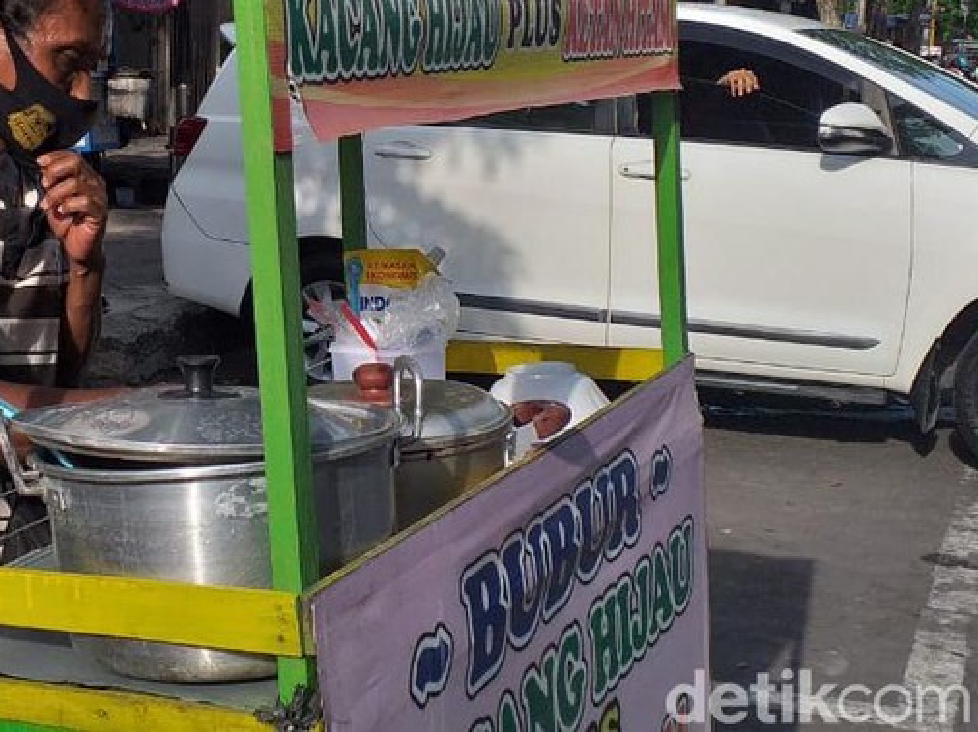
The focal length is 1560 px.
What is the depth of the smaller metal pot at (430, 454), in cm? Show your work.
Endpoints: (323, 383), (412, 525)
Physical size: about 23.1 cm
Size in the image = sqrt((412 - 323)^2 + (525 - 383)^2) = 168 px
Distance from the camera = focal length * physical size / size in the image = 1560 * 23.1 / 168 = 214.5 cm
